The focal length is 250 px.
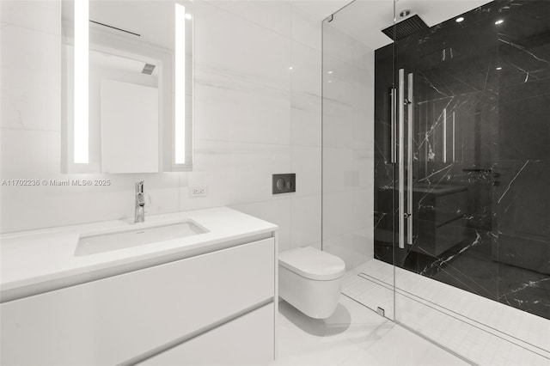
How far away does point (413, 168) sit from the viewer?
2.14 metres

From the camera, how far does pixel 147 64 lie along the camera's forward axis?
1.27 metres

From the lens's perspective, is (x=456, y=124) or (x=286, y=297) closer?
(x=286, y=297)

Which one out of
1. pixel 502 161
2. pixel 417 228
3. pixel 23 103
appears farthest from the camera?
pixel 417 228

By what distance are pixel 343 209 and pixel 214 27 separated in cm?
165

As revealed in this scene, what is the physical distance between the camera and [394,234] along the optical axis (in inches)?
81.0

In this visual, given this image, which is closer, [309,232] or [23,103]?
[23,103]

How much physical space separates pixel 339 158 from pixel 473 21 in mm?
1463

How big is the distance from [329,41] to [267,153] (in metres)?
1.16

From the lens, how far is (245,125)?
1.66 m

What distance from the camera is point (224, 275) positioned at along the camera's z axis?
0.96m

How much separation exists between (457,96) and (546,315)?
1.69 metres

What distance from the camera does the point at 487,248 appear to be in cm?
196

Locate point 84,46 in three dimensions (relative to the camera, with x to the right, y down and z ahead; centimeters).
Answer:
(-85, -61, 111)

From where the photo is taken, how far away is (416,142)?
218 centimetres

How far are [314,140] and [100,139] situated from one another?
4.90 feet

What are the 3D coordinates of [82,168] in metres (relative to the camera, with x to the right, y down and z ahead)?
(-0.87, -0.06, 1.12)

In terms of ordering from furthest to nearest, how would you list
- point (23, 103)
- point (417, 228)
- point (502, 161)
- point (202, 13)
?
point (417, 228), point (502, 161), point (202, 13), point (23, 103)

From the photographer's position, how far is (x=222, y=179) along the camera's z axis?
5.12 ft

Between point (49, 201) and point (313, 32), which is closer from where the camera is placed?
point (49, 201)

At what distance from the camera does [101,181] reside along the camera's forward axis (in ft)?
3.88

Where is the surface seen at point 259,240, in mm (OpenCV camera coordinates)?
(-66, 254, 1082)

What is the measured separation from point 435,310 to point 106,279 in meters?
2.10
